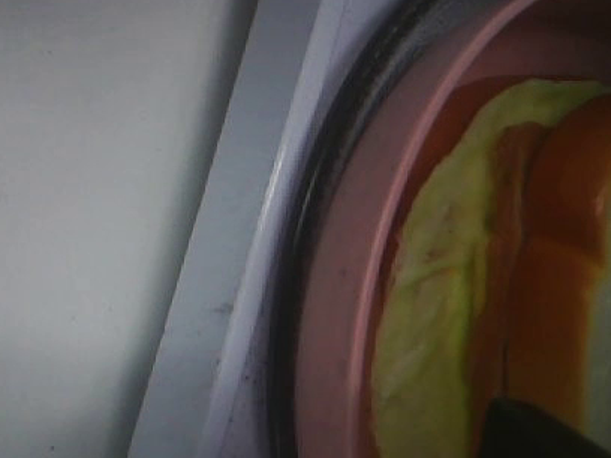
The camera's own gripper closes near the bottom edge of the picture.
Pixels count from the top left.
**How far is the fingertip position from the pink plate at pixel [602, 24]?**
The straight-line distance between the gripper tips and the pink plate at pixel [602, 24] is 182 mm.

